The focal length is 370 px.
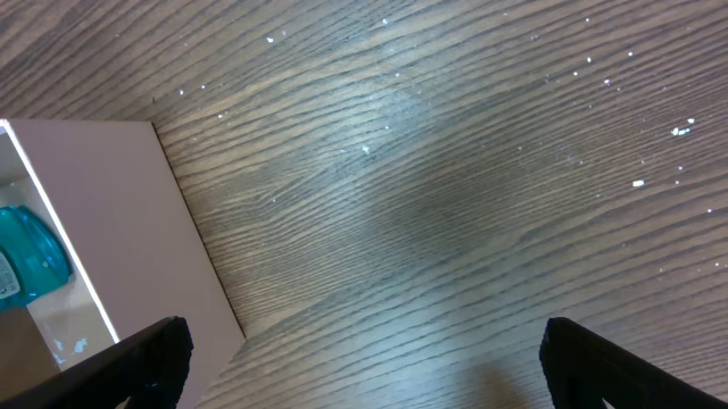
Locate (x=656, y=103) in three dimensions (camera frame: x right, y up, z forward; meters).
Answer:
(0.185, 0.062, 0.228)

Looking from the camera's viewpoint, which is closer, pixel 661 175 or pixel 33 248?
pixel 661 175

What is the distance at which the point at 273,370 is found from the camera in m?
0.30

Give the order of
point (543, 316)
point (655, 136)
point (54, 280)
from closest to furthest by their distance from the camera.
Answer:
point (655, 136) → point (543, 316) → point (54, 280)

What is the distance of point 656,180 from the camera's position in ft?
0.78

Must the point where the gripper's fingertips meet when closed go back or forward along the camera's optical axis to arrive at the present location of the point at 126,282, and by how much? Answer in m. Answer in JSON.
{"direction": "forward", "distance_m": 0.112}

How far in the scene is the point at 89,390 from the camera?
0.06 meters

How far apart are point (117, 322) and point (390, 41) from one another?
0.754ft

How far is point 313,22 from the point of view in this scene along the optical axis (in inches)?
9.63

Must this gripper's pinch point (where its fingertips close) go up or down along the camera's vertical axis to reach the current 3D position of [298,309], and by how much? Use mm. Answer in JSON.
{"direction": "down", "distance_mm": 49}

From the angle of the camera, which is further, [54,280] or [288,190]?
[54,280]

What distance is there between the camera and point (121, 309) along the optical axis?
197 millimetres

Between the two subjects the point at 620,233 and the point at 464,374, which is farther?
the point at 464,374

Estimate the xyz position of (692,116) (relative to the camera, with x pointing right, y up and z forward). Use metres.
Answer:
(0.205, 0.054, 0.226)

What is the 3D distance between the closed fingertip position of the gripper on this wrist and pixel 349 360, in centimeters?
21.7

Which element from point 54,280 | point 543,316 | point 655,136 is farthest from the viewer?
point 54,280

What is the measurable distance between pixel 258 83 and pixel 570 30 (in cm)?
20.5

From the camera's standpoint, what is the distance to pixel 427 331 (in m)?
0.28

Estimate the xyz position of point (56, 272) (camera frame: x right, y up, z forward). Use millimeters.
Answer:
(-244, -55, 292)

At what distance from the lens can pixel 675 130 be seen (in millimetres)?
229

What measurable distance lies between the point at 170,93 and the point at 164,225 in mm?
97

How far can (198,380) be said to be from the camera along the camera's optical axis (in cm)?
23.6

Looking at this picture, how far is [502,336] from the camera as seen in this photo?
0.27 meters

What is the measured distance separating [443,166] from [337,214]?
8.2cm

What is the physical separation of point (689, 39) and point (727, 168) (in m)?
0.08

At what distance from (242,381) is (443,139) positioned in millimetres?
255

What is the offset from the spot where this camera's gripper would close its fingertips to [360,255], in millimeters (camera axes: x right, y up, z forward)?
(0, -4, 178)
